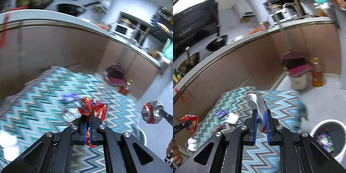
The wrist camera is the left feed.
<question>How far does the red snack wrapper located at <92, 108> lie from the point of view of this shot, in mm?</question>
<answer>119</answer>
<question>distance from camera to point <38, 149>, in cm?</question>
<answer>4.4</answer>
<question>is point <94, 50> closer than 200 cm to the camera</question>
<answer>Yes</answer>
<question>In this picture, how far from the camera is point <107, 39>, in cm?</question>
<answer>101.0</answer>
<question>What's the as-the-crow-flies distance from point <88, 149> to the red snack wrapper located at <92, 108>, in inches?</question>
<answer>7.2</answer>
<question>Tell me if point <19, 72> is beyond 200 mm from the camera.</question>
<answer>Yes</answer>
